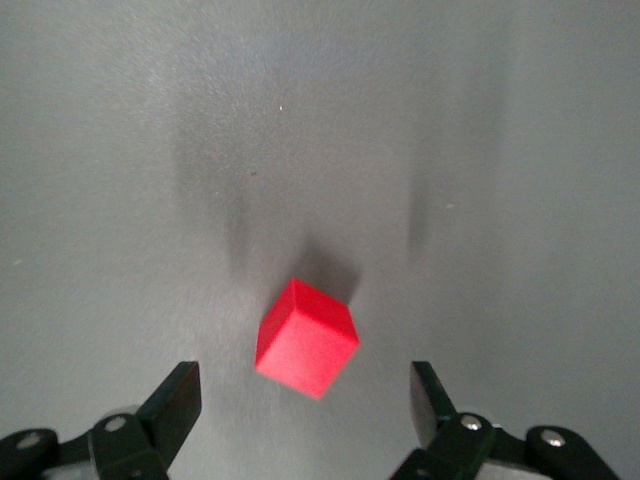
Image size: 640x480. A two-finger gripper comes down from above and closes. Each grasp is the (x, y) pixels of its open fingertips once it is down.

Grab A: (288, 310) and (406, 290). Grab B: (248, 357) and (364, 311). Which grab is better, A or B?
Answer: B

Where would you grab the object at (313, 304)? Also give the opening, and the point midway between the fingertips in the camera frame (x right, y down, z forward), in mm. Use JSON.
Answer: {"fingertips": [[242, 332], [361, 313]], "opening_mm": 60, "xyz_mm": [-10, 41, 195]}

